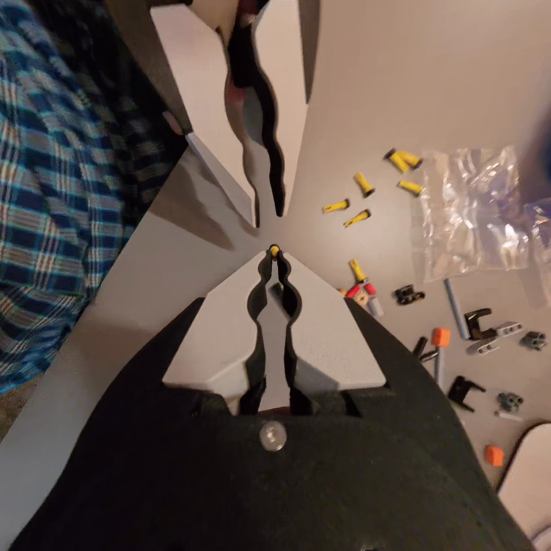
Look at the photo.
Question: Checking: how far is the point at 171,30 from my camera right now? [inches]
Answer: 4 inches

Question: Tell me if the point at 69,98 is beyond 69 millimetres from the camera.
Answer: yes

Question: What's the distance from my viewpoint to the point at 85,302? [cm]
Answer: 19 centimetres

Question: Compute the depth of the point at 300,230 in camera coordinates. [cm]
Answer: 20 centimetres

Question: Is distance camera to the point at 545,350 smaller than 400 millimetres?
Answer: yes

